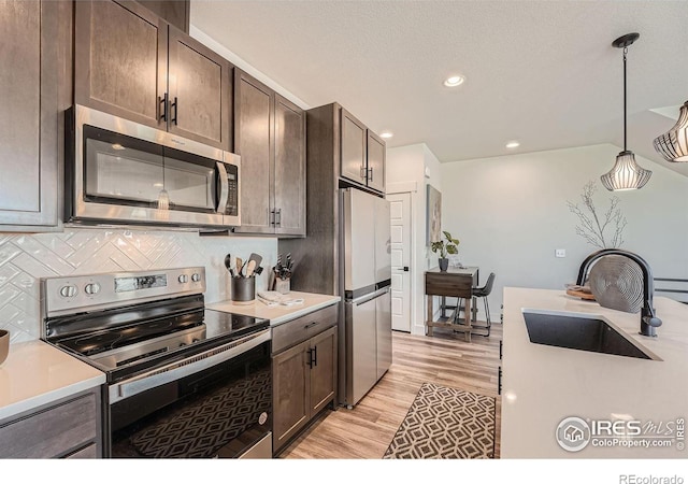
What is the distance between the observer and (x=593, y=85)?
257 centimetres

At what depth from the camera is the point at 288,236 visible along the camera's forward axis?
91.2 inches

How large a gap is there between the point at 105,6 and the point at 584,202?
5.37m

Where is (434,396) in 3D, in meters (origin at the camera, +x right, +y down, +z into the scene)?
(0.75, 1.28, 2.54)

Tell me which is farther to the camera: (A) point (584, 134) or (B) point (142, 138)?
(A) point (584, 134)

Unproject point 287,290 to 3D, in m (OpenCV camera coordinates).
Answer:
(-0.44, 0.38, 2.39)

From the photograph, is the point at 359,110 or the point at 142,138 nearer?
the point at 142,138

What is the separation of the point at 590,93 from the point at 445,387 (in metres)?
2.90

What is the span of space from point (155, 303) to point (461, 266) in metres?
4.43

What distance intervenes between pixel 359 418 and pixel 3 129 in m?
2.41

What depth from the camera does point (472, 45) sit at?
2057mm

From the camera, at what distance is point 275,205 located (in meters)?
2.11

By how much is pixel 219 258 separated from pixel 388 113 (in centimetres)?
225

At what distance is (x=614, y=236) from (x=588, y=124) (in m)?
1.73

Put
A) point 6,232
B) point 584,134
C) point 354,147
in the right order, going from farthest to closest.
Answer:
point 584,134
point 354,147
point 6,232

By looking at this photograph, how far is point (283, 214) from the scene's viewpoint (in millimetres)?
2178

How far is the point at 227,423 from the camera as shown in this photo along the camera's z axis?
1416 millimetres

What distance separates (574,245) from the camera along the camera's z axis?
173 inches

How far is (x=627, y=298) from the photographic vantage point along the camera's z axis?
1.52 m

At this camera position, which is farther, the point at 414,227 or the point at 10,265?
the point at 414,227

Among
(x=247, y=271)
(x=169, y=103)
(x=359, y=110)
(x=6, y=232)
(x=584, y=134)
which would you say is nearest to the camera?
(x=6, y=232)

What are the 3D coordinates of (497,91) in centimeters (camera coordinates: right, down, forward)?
(136, -133, 271)

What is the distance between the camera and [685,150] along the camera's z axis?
1559 mm
